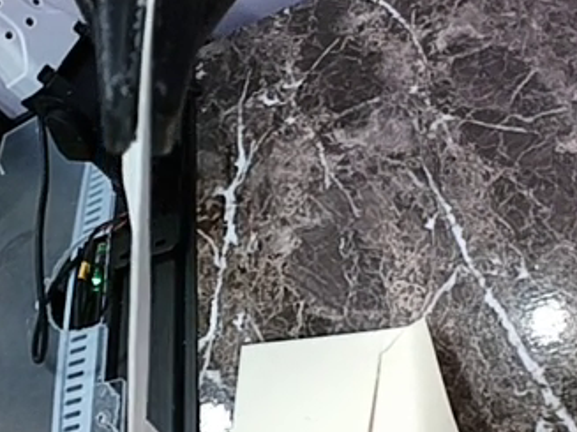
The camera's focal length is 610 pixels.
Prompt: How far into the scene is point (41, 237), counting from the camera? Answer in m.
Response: 0.550 meters

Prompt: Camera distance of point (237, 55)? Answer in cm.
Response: 58.2 centimeters

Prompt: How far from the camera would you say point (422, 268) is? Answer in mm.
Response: 369 millimeters

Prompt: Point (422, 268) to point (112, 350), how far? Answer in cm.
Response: 23.4 centimeters

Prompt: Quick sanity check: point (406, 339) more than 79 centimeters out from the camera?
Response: no

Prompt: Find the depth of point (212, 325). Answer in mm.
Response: 410 millimeters

